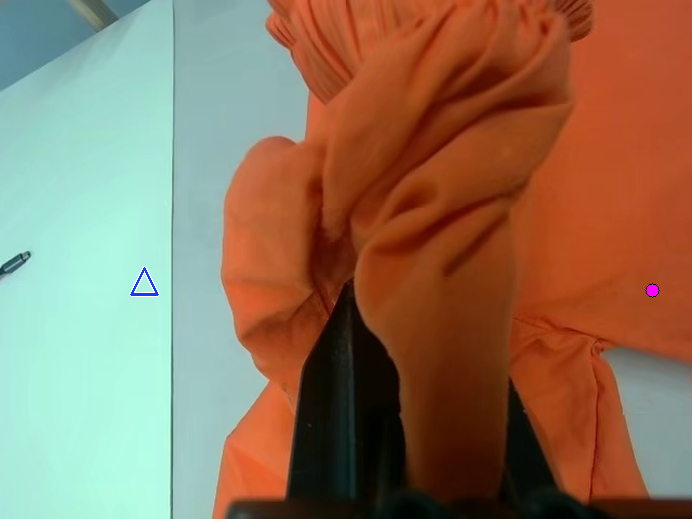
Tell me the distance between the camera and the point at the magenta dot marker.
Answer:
0.163 m.
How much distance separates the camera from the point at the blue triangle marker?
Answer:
0.337 m.
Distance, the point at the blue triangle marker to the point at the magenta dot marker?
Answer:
0.328 m.
